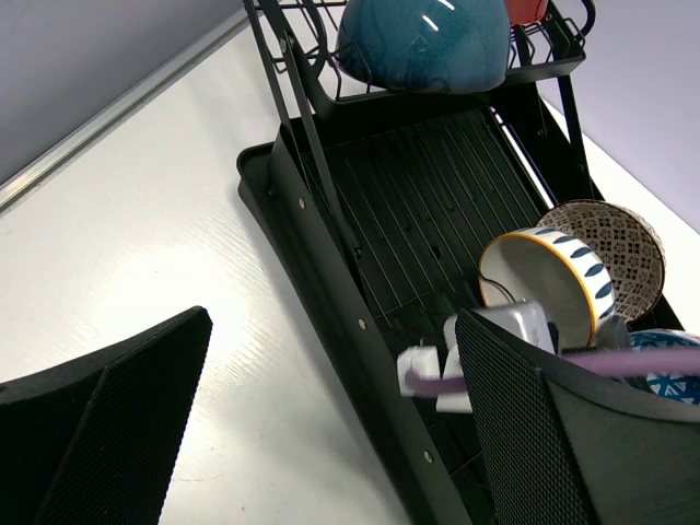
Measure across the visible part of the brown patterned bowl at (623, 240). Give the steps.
Physical size ≈ 10.1 cm
Opposite edges: (572, 201), (659, 297)
Size in pixels = √((659 - 572)² + (297 - 201)²) = 130 px
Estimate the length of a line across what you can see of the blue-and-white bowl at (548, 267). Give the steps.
Physical size ≈ 10.5 cm
Opposite edges: (487, 246), (609, 315)
Size in pixels = √((609 - 487)² + (315 - 246)²) = 140 px
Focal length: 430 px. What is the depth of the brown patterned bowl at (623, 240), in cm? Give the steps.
Distance from the camera = focal length · physical size / size in pixels = 430 · 10.1 / 130 = 33.4 cm
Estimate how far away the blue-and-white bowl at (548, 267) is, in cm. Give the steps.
Distance from the camera = focal length · physical size / size in pixels = 430 · 10.5 / 140 = 32.2 cm
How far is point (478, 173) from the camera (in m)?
0.459
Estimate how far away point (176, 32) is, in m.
0.429
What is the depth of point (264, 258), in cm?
37.7
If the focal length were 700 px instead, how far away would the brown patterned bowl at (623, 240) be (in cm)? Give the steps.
Distance from the camera = focal length · physical size / size in pixels = 700 · 10.1 / 130 = 54.4 cm
